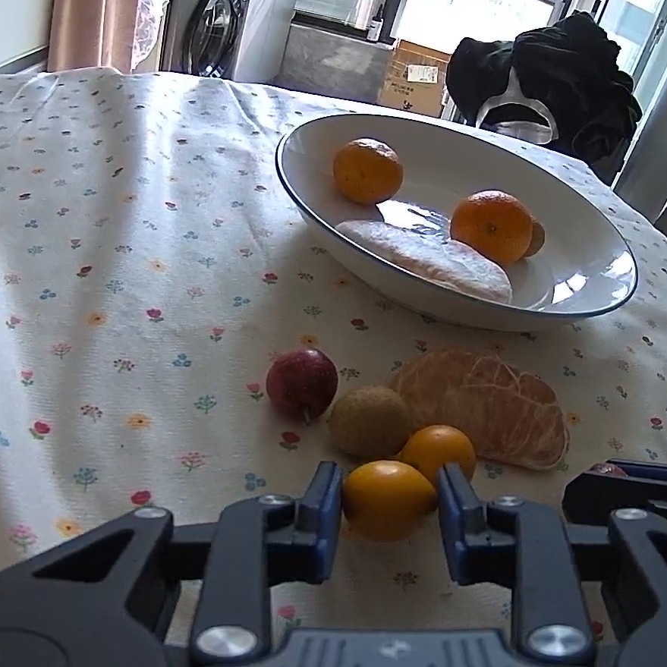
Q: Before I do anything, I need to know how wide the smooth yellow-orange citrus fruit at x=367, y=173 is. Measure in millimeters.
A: approx. 38 mm
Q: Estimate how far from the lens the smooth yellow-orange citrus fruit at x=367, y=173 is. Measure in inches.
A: approx. 11.9 in
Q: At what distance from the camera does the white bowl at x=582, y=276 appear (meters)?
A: approx. 0.315 m
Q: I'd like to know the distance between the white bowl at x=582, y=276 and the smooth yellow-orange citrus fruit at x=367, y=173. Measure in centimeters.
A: approx. 13.6 cm
